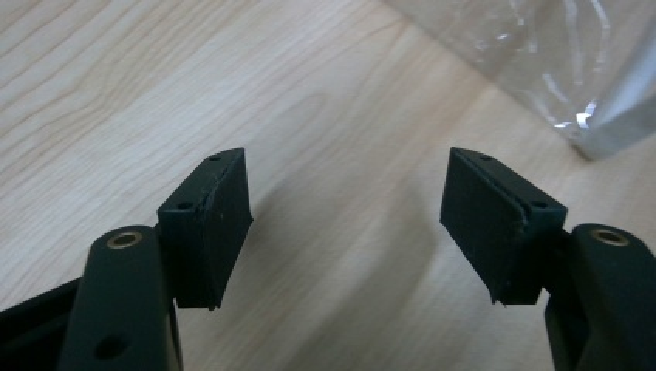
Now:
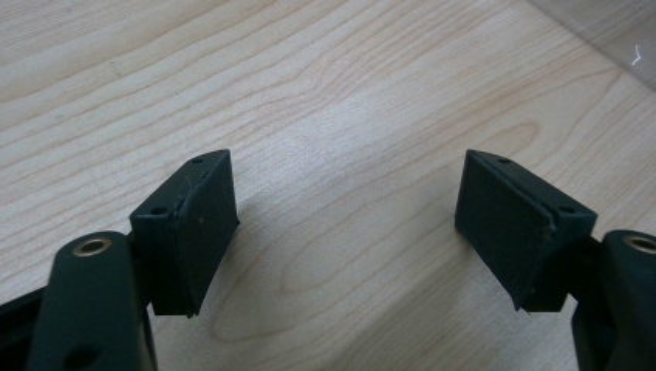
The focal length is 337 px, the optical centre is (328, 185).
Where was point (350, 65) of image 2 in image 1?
[135, 64]
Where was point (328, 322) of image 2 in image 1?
hidden
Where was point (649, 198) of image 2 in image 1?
[421, 149]
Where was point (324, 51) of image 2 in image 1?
[105, 52]
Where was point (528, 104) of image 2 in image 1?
[316, 73]
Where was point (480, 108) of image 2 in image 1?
[269, 87]
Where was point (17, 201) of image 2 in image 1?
out of view
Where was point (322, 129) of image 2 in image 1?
[110, 140]
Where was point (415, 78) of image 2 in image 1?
[203, 65]
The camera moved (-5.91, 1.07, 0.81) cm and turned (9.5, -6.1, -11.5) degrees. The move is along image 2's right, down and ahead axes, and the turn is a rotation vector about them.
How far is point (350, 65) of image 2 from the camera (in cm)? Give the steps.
In image 1: (135, 64)
Lens distortion: small
Corrected for the turn = (135, 64) rotated by (-9.5, 6.1, 11.5) degrees = (208, 99)
Shift in x = 208 - 350 = -142 px
Pixels from centre = 208 - 328 = -120 px
Depth = (focal length × move right - pixels from centre × move ahead) / shift = (337 × (-5.91) - (-120) × 0.81) / (-142) = (-1991.67 - (-97.2)) / (-142) = -1894.47 / (-142) = 13.3 cm
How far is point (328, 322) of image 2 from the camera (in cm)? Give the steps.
In image 1: hidden, so can't triangulate
Estimated depth ≈ 9.2 cm
